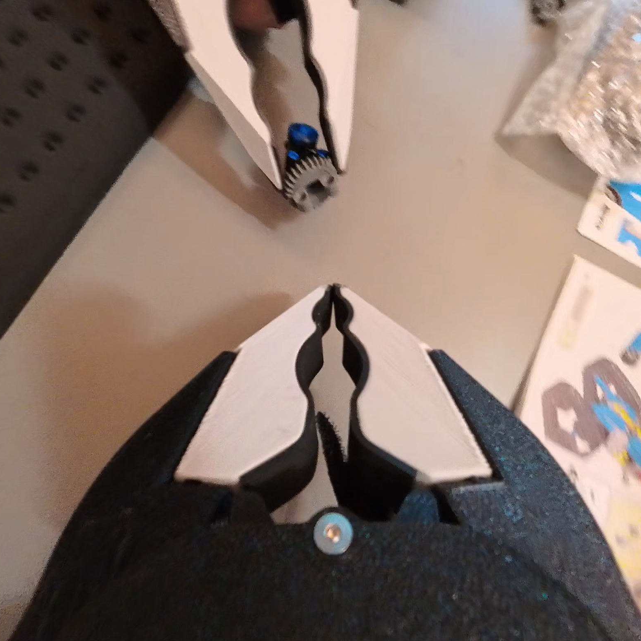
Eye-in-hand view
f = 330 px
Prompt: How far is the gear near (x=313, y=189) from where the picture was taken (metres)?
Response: 0.174 metres.

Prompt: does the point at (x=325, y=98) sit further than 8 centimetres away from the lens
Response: Yes.

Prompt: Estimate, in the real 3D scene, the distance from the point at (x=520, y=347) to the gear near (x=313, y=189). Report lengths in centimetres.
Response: 15.8 centimetres.

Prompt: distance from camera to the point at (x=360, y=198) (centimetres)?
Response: 21.8 centimetres.

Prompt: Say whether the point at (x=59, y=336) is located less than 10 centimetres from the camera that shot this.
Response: No.

